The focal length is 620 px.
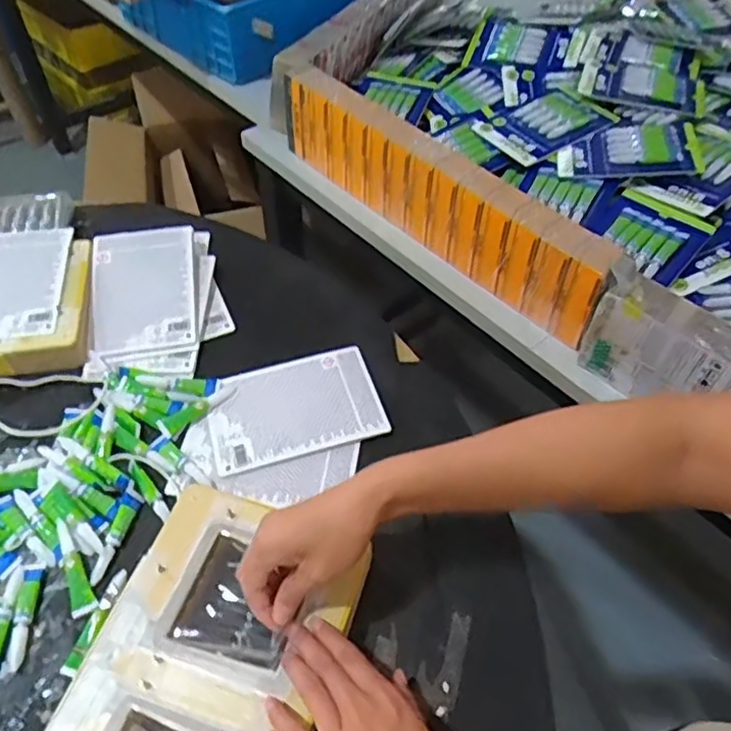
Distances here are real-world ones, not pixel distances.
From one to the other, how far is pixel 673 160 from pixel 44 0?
2.224m

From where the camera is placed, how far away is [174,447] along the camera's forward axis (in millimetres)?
594

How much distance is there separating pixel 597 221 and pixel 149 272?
0.548m

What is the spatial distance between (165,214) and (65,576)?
0.487 m

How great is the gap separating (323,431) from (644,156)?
1.756 ft

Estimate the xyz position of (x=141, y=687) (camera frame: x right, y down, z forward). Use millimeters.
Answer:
(-157, 226, 438)

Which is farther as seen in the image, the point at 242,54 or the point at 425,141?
the point at 242,54

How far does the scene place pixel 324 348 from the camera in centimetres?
69.3

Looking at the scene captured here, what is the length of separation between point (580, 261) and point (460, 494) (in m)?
0.305

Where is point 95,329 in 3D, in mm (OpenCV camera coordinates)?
(-289, -39, 667)

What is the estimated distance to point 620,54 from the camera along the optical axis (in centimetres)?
92.9

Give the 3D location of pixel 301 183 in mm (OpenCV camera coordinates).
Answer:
(-93, -264, 905)

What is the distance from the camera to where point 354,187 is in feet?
2.779

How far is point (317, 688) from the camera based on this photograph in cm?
40.8

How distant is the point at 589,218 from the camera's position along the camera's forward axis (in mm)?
790

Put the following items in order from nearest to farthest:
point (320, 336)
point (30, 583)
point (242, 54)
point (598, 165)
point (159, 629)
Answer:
point (159, 629) < point (30, 583) < point (320, 336) < point (598, 165) < point (242, 54)

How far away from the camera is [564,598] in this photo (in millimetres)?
1339

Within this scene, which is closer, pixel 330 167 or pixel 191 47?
pixel 330 167

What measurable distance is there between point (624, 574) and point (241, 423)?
99.5cm

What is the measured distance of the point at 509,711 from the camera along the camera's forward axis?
46.5 cm

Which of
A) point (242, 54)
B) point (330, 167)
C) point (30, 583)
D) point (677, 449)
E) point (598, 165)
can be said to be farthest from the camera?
point (242, 54)

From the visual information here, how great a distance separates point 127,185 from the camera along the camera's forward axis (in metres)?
1.382
